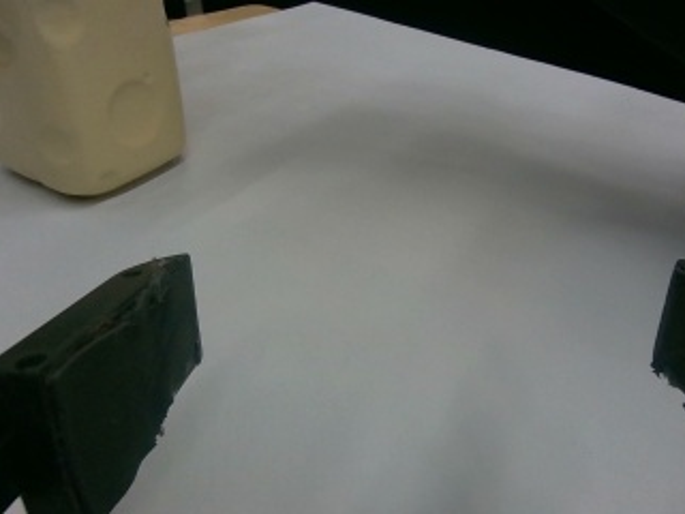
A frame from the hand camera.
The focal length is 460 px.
In the comparison between the cup at (67, 91) and the point at (335, 478), the closer to the camera is the point at (335, 478).
The point at (185, 461) is at a depth of 15.2 cm.
Of the point at (542, 384) and the point at (227, 251), the one with the larger depth is the point at (227, 251).
Measured in 3D, the distance from the cup at (67, 91) to the point at (185, 461) is 16.7 cm.
Of the point at (405, 341) and the point at (264, 255), the camera is farther from the point at (264, 255).
